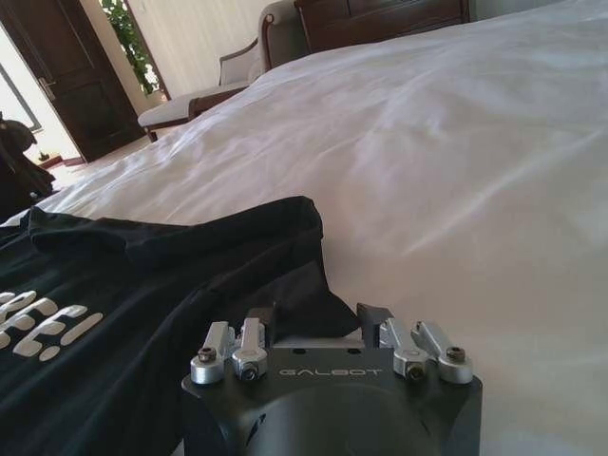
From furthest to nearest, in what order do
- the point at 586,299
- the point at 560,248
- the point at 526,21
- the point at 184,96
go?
the point at 184,96
the point at 526,21
the point at 560,248
the point at 586,299

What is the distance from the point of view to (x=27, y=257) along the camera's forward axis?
0.439 meters

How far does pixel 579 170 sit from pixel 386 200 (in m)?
0.148

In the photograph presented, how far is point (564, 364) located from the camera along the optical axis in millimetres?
163

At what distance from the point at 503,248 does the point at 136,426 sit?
242 mm

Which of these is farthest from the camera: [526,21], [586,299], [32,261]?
[526,21]

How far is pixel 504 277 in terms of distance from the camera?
0.221 m

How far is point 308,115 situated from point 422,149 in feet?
1.035

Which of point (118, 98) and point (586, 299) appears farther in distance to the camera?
point (118, 98)

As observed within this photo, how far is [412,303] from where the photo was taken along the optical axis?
22.5 centimetres

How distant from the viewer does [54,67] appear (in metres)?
4.009

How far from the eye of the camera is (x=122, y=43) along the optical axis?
467.7 centimetres

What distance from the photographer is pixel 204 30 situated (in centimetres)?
361.8

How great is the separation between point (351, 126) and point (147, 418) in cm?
43.8

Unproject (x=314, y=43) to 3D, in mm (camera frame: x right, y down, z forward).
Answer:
(120, -1405, 2759)

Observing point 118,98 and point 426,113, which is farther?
point 118,98

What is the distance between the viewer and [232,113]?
834 millimetres

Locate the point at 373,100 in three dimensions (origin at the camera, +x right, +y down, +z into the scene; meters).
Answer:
(0.122, -0.213, 0.602)

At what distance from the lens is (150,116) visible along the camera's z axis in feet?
11.775

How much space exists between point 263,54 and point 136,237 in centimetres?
270.4

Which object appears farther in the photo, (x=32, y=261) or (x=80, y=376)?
(x=32, y=261)

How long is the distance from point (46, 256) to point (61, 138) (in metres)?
4.748

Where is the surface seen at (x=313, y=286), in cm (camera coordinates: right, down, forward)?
(0.9, 3.5, 23.5)
